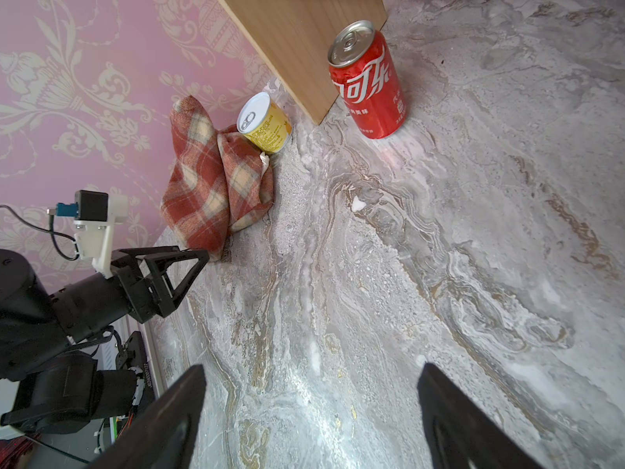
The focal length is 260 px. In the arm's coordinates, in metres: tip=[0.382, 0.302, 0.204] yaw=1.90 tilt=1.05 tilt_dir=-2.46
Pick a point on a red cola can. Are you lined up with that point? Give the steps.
Red cola can: pixel (363, 72)
Where the gripper would land if lowered straight down: (418, 381)
Gap right in the picture ≈ 0.015 m, after correcting for the viewing angle (in raw pixels, the point is left of the landing spot)
Gap up in the picture ≈ 0.260 m
Picture right, in the arm's axes = (cos(yaw), sin(yaw)) = (cos(1.90), sin(1.90)) = (-0.323, 0.946)
Picture up, in the arm's axes = (-sin(yaw), cos(yaw)) = (-0.946, -0.323)
Move = gap right · picture right + gap up · picture up = 0.015 · (-0.323, 0.946) + 0.260 · (-0.946, -0.323) = (-0.251, -0.070) m
New position = tip + move = (0.382, 0.302) + (-0.251, -0.070) = (0.131, 0.232) m
Length of the move = √((-0.251)² + (-0.070)²) = 0.261 m
Lined up (within 0.02 m)? 0.261 ≥ 0.02, so no
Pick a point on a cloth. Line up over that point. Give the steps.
Cloth: pixel (217, 197)
Where the gripper would land if lowered straight down: (418, 381)
Gap right in the picture ≈ -0.273 m
Gap up in the picture ≈ 0.256 m
Picture right, in the arm's axes = (cos(yaw), sin(yaw)) = (cos(1.90), sin(1.90)) = (-0.323, 0.946)
Picture up, in the arm's axes = (-sin(yaw), cos(yaw)) = (-0.946, -0.323)
Move = gap right · picture right + gap up · picture up = -0.273 · (-0.323, 0.946) + 0.256 · (-0.946, -0.323) = (-0.154, -0.341) m
New position = tip + move = (0.382, 0.302) + (-0.154, -0.341) = (0.228, -0.039) m
Length of the move = √((-0.154)² + (-0.341)²) = 0.374 m
Lined up already (within 0.02 m)? 0.374 ≥ 0.02, so no
